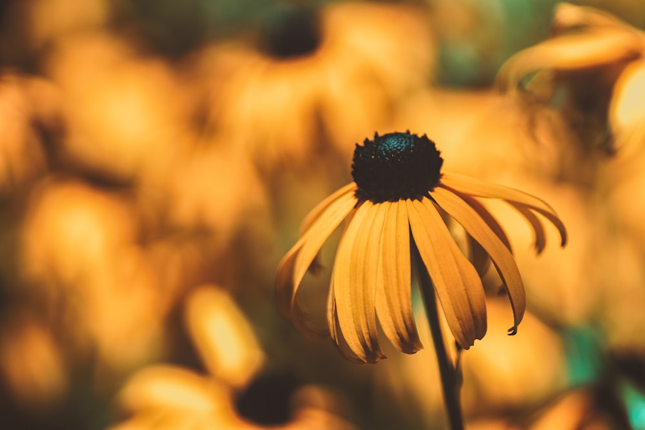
* **object length the drooping petal near (x=358, y=282):** 0.028 m.
* **object width the yellow flower near (x=387, y=240):** 0.051 m.
* **the yellow flower near (x=387, y=240) distance from viewpoint:** 0.172 m.
* **width across the drooping petal near (x=358, y=282):** 0.007 m.
* **the drooping petal near (x=358, y=282) camera range:** 0.170 m.
* **object width the dark seed cone near (x=396, y=167):** 0.018 m.
